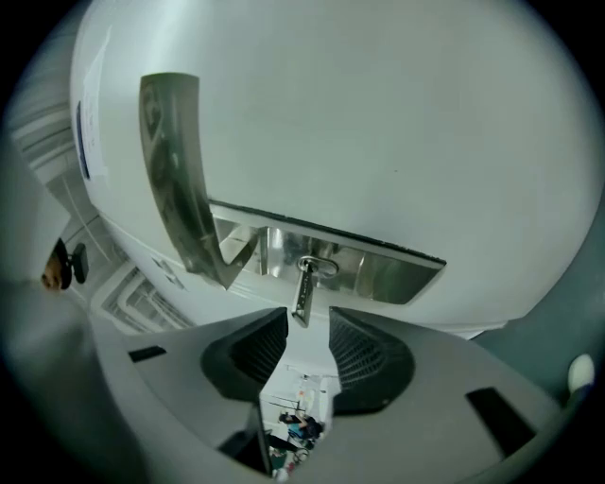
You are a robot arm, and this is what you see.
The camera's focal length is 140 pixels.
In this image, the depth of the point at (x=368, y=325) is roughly 54 mm.
